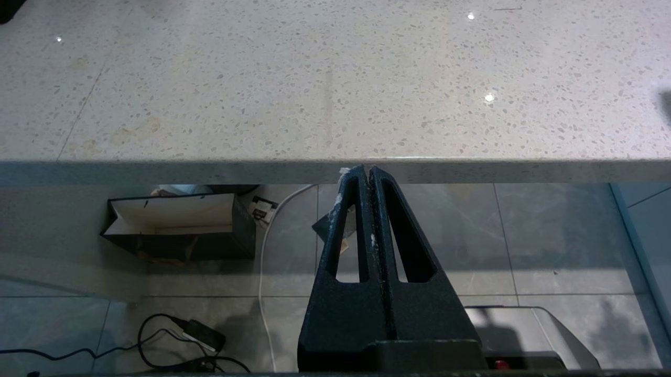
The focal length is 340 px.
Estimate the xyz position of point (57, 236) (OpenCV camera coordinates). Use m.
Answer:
(-0.577, 0.098, 0.704)

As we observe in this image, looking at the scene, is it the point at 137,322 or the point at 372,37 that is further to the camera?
the point at 137,322

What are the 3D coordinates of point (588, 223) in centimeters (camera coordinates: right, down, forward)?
(80.2, 11.0, 108.2)

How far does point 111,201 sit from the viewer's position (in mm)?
851

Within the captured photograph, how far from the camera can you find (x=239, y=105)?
0.250m

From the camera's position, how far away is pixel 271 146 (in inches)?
9.29

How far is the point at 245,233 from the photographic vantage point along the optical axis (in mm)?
928

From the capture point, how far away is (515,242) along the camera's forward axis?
3.431ft

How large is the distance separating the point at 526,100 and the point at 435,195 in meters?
0.858

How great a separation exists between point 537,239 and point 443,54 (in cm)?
98.2

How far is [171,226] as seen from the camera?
2.843 feet

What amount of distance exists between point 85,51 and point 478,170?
316 millimetres

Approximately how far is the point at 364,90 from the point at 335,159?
6.3cm

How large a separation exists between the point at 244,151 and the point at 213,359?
0.886m

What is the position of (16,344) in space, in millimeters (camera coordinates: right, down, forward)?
(-959, 467, 1020)

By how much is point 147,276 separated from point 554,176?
107.1 cm

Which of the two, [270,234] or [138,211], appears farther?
[270,234]

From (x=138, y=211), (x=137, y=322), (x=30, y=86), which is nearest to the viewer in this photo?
(x=30, y=86)

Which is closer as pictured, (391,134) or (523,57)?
(391,134)

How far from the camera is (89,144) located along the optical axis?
235 mm

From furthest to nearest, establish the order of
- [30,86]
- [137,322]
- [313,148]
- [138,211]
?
[137,322]
[138,211]
[30,86]
[313,148]

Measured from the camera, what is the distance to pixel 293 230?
102.0 centimetres

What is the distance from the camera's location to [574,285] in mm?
1008
